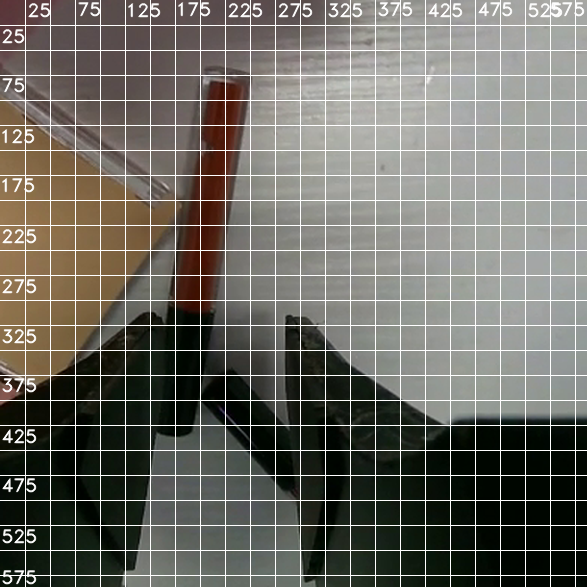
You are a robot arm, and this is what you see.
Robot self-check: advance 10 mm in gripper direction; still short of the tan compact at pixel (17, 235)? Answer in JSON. {"estimate": true}
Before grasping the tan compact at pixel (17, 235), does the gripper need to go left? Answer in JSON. {"estimate": true}
